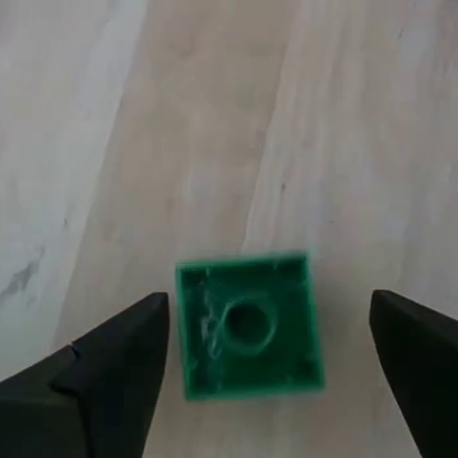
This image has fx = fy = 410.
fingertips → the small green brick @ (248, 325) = 1.2 cm.
